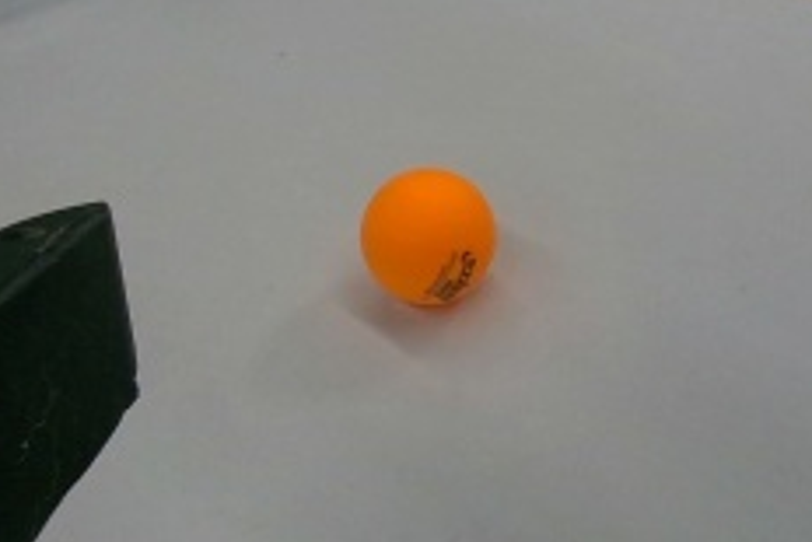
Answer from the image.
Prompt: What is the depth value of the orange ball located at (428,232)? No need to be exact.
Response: about 21 cm

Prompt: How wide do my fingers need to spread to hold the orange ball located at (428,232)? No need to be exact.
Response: about 4 cm

